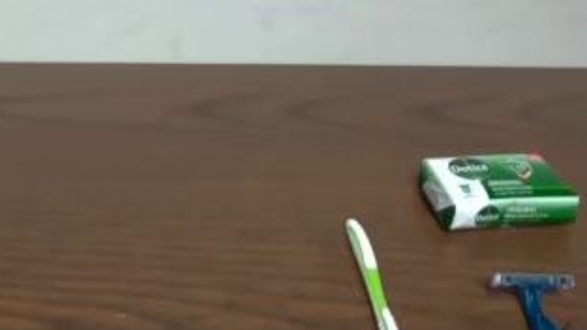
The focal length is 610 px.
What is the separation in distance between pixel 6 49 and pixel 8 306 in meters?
0.351

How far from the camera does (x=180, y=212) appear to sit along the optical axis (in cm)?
40.1

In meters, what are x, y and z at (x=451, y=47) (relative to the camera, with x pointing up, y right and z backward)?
(0.118, 0.157, -0.624)

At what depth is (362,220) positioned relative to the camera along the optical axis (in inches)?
16.05

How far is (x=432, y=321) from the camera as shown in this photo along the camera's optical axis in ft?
1.097

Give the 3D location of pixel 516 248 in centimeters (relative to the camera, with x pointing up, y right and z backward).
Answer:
(-5.2, 13.8, -39.1)

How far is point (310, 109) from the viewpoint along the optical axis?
1.762 ft

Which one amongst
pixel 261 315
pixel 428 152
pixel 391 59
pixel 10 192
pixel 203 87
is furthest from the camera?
pixel 391 59

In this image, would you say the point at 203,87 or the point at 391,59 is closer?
the point at 203,87

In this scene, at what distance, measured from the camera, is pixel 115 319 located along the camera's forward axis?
319mm

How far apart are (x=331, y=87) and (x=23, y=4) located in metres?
0.303

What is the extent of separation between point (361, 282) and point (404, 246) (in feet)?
0.148

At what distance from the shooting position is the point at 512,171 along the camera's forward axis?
415mm

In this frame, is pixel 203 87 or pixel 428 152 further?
pixel 203 87

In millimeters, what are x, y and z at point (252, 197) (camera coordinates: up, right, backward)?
(-22, -29, -421)

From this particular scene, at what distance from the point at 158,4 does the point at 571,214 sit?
395 millimetres

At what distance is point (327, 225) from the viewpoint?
39.9 centimetres

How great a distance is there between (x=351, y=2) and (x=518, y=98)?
0.180 meters

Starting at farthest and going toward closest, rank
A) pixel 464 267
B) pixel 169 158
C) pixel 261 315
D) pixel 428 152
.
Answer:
pixel 428 152 > pixel 169 158 > pixel 464 267 > pixel 261 315

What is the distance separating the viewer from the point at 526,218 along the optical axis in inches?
15.83

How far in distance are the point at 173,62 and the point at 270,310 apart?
0.347 m

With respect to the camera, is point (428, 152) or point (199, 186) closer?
point (199, 186)

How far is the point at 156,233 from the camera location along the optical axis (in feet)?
1.255
